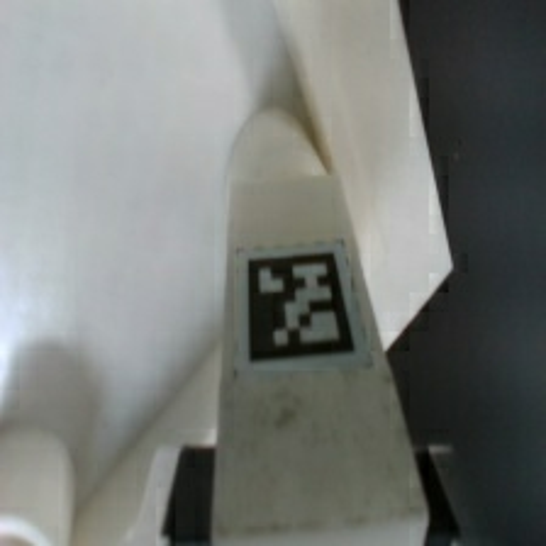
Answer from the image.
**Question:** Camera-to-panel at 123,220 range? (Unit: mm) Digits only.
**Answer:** 133

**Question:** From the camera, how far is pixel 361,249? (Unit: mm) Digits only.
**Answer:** 129

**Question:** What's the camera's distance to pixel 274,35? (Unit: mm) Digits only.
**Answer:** 127

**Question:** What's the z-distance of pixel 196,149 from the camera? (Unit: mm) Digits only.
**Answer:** 132

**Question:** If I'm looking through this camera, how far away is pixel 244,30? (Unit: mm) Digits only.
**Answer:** 125

